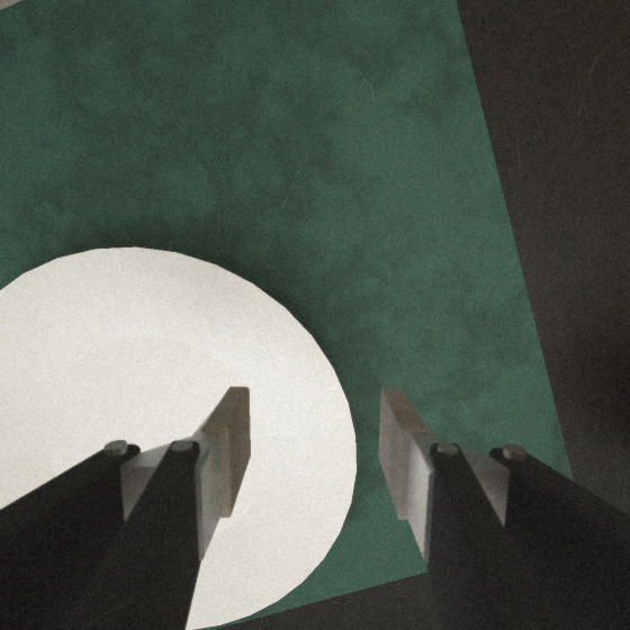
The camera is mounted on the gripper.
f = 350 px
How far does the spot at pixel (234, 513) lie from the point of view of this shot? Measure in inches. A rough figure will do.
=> About 9 inches.
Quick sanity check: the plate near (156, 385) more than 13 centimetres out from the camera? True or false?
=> True.
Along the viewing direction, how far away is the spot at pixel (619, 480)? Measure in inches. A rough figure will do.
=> The camera is 8 inches from the spot at pixel (619, 480).
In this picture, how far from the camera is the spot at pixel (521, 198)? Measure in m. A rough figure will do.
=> It's 0.19 metres away.
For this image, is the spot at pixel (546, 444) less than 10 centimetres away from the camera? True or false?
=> False.
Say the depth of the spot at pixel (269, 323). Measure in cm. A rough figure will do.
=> 19 centimetres, roughly.
